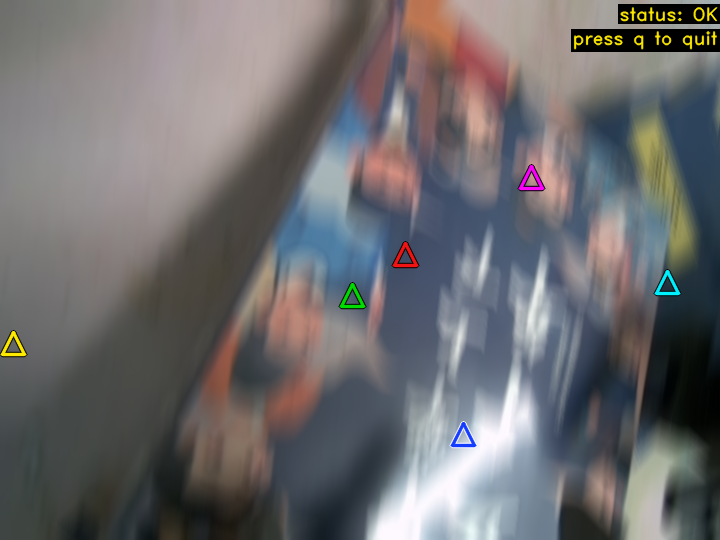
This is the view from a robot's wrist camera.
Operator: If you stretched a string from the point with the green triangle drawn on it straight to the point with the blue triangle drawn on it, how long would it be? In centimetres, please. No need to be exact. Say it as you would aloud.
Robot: five centimetres
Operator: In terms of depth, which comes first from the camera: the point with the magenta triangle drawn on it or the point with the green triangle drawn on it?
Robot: the point with the green triangle drawn on it
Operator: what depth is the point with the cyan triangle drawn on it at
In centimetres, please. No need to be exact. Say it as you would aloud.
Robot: twenty-two centimetres
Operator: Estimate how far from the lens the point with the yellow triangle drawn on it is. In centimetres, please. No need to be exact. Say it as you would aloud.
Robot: twelve centimetres
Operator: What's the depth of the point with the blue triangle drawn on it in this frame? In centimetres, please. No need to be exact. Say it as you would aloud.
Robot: twelve centimetres
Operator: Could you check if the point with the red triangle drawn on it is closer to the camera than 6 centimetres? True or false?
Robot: false
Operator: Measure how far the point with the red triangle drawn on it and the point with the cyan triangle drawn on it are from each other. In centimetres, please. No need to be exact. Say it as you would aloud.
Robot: twenty-one centimetres
